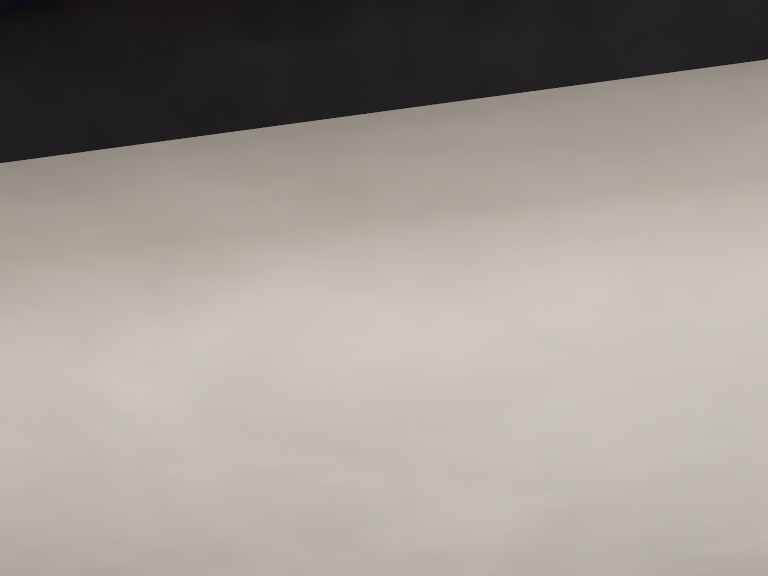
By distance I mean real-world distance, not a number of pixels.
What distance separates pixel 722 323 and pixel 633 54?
1.621 ft

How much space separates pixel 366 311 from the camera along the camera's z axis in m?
0.799

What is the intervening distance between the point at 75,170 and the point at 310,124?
23.4cm

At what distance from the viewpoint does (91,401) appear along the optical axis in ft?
3.146

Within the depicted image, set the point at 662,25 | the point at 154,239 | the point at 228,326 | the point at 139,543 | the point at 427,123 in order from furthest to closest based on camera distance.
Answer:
the point at 139,543
the point at 228,326
the point at 154,239
the point at 427,123
the point at 662,25

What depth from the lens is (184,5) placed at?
1.212 ft

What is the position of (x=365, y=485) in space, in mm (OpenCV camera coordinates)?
(-27, 293, 1077)

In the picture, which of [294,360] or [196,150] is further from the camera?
[294,360]

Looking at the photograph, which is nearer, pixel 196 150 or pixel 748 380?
pixel 196 150

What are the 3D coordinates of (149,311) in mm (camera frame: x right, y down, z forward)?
(-265, 27, 820)

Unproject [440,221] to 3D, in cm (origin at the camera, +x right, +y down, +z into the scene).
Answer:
(5.4, -6.4, 69.9)

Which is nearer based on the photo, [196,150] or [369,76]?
[369,76]

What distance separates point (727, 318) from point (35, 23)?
69.6 centimetres

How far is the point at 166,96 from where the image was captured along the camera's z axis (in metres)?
0.409

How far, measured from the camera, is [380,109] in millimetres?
407

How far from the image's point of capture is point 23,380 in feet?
3.062

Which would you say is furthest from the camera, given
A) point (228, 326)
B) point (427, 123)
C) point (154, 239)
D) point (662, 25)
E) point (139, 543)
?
point (139, 543)

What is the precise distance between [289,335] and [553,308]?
298 mm

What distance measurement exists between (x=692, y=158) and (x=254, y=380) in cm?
55.8

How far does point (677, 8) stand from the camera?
0.356 meters

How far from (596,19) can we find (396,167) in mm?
310

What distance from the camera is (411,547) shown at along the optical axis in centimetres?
121.9

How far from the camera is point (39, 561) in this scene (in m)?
1.356
